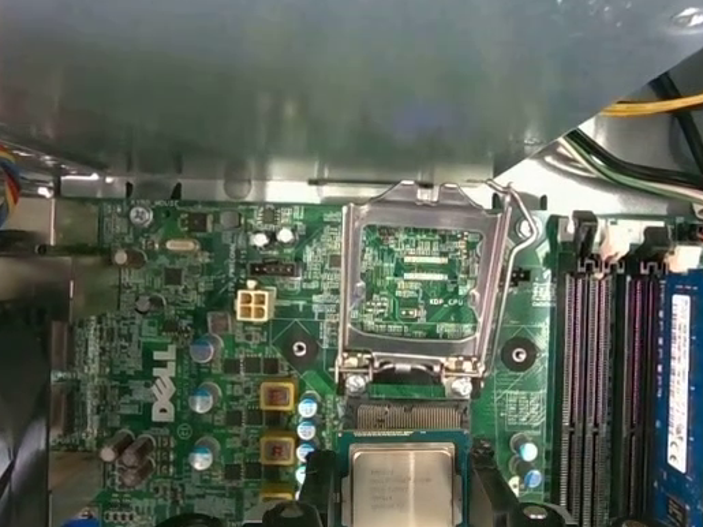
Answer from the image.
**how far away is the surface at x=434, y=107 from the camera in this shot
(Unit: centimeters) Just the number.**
9.6

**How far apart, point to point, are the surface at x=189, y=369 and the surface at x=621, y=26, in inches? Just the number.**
6.6

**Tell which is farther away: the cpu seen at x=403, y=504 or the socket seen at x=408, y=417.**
socket

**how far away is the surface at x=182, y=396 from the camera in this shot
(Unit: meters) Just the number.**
0.188

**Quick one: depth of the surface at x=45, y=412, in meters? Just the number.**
0.137

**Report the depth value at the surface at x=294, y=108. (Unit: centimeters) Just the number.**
10.0

